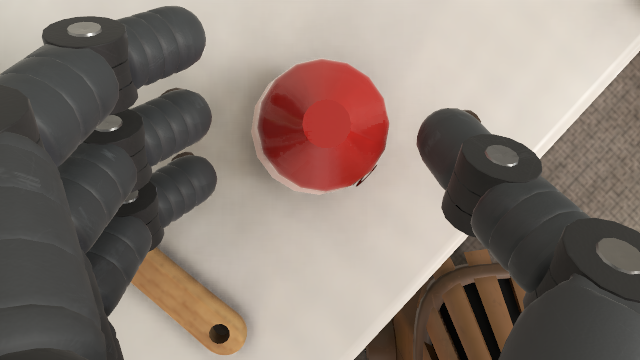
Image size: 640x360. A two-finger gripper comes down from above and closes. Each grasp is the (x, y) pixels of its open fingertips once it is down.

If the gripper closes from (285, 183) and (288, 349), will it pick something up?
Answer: No

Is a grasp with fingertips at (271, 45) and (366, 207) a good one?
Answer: Yes

